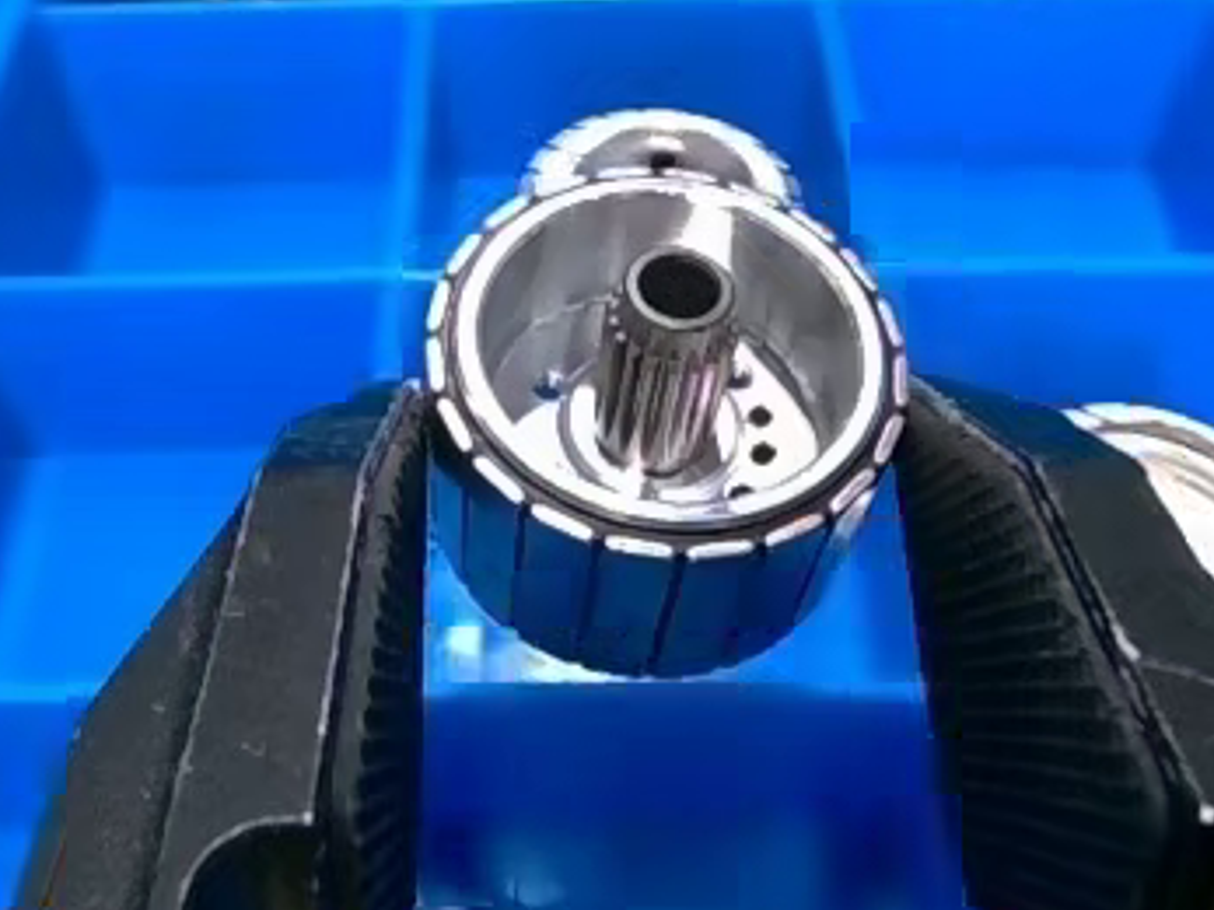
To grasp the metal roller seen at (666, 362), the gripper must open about 3.1 cm.
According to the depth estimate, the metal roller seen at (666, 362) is 9.0 cm from the camera.
